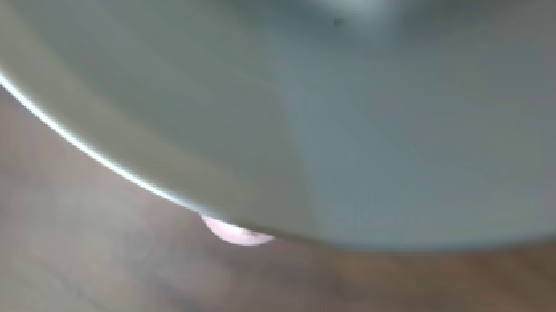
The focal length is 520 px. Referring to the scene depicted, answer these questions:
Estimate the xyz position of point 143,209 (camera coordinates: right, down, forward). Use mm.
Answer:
(-42, 17, 158)

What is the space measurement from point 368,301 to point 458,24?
0.09 m

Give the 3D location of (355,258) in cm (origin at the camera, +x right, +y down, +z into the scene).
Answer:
(2.3, 3.1, 16.0)

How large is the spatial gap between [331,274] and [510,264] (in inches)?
2.01

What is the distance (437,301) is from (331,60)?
0.09m

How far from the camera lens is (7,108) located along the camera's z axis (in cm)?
14.1

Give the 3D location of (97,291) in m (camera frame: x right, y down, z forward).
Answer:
(-0.065, 0.049, 0.179)

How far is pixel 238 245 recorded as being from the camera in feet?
0.53

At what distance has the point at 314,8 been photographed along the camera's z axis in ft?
0.39

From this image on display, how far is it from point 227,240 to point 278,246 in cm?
1.6

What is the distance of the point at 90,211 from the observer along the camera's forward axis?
0.16 metres

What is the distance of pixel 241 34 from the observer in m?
0.12

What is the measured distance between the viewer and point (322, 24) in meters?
0.12

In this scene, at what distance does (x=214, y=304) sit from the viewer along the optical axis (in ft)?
0.58

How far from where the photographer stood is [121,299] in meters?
0.18

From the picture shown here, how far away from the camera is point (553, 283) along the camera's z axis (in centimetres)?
15.8
